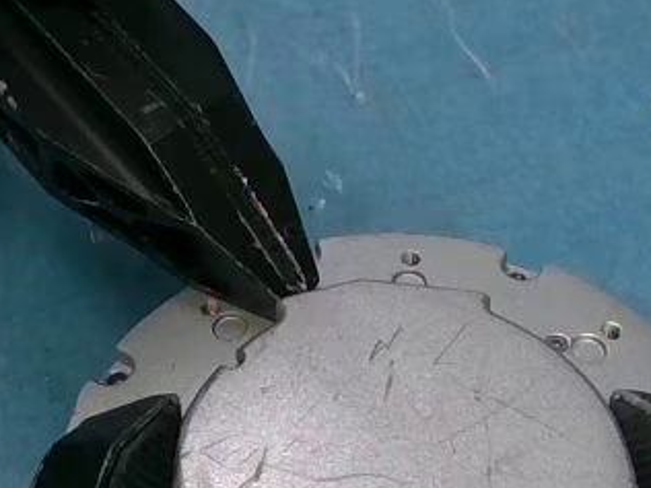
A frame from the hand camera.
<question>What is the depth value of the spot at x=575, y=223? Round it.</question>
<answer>Its depth is about 7 in.</answer>
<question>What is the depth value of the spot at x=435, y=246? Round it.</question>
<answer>Its depth is about 5 in.</answer>
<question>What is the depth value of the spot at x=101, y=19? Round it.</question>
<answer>Its depth is about 5 in.</answer>
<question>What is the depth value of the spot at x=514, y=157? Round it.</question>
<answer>Its depth is about 8 in.</answer>
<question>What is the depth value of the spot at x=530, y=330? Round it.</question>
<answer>Its depth is about 4 in.</answer>
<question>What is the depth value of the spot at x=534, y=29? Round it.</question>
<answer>Its depth is about 9 in.</answer>
